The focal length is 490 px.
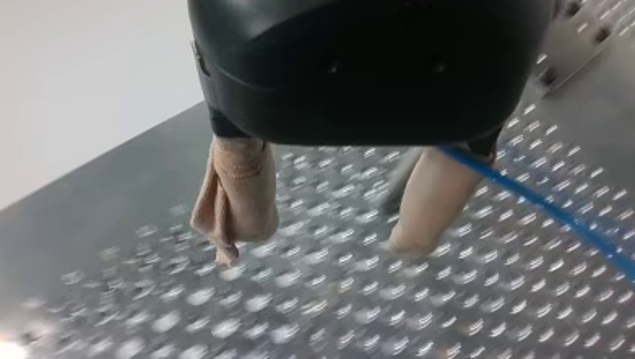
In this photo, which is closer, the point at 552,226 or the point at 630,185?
the point at 552,226

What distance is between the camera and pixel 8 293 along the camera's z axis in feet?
0.74

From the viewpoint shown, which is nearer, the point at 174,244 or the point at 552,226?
the point at 174,244

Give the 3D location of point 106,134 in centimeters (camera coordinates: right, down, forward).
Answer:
(-11.6, -2.5, 27.2)

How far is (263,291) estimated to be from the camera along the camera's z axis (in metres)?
0.25

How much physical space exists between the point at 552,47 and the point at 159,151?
0.29 metres

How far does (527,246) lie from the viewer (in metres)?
0.29

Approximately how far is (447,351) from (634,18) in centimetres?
33.9

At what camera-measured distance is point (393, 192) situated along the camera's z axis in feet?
0.91

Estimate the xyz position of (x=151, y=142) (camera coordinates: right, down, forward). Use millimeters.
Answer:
(-92, -21, 275)

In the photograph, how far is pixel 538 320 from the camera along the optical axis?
27.3cm

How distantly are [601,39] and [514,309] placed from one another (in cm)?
24.0

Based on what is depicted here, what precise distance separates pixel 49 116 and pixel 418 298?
224mm

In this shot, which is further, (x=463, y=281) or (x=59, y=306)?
(x=463, y=281)

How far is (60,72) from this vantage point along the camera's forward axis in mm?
284

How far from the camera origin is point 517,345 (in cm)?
26.4

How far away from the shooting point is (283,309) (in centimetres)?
24.9

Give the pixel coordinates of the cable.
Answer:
(562, 215)
